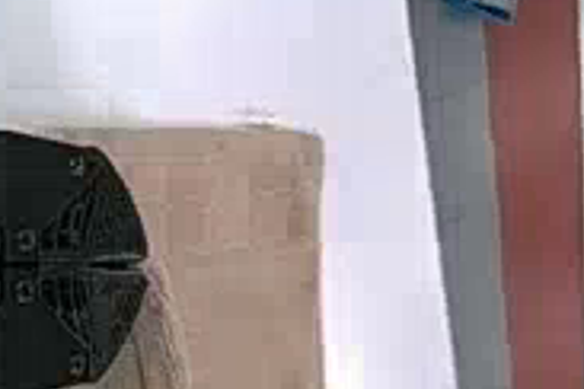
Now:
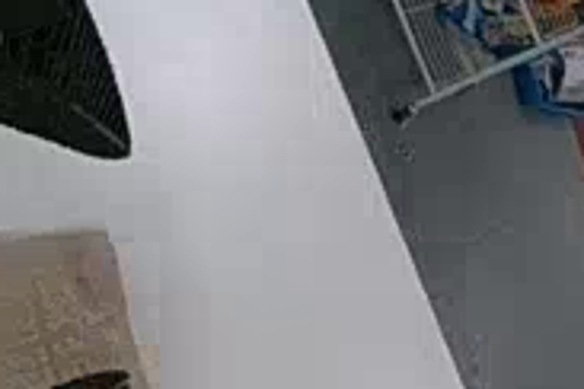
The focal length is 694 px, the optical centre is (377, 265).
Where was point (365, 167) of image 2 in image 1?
[410, 58]
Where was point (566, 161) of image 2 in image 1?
[470, 59]
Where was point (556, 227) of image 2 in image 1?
[450, 119]
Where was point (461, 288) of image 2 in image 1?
hidden
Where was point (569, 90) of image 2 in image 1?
out of view
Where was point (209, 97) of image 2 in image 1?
out of view
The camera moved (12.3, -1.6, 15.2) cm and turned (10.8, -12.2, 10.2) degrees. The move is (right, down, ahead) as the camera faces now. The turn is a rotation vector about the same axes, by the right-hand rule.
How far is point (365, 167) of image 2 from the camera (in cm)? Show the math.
Match in image 1: (410, 58)
Lens distortion: small
Without the rotation = (410, 58) rotated by (-10.8, 12.2, -10.2) degrees = (531, 175)
Disparity in x = 531 - 365 = 166 px
Pixels from centre = 531 - 377 = 154 px
Depth = (focal length · move right - pixels from centre · move ahead) / disparity = (694 · 12.3 - 154 · 15.2) / 166 = (8536.2 - 2340.8) / 166 = 6195.4 / 166 = 37.3 cm
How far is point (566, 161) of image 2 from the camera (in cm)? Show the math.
Match in image 1: (470, 59)
Lens distortion: small
Without the rotation = (470, 59) rotated by (-10.8, 12.2, -10.2) degrees = (592, 163)
Disparity in x = 592 - 566 = 26 px
Pixels from centre = 592 - 377 = 215 px
Depth = (focal length · move right - pixels from centre · move ahead) / disparity = (694 · 12.3 - 215 · 15.2) / 26 = (8536.2 - 3268) / 26 = 5268.2 / 26 = 202.6 cm
